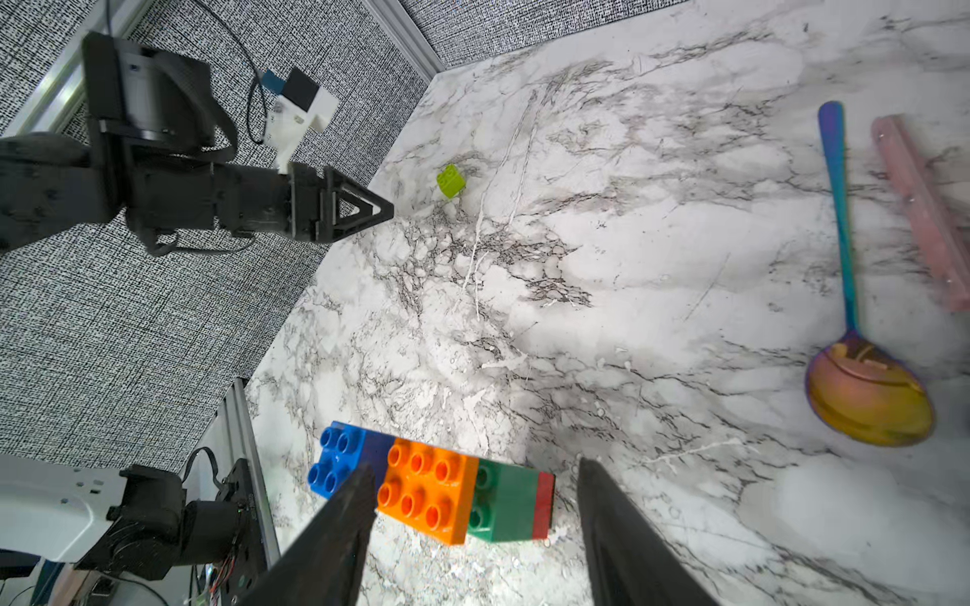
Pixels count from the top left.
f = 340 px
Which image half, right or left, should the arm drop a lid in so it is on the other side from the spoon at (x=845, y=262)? left
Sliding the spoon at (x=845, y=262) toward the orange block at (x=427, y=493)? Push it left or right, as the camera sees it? left
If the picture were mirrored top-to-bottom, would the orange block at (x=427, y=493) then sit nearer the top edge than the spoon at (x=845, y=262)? yes
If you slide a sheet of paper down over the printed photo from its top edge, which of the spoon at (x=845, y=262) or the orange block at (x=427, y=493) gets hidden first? the spoon
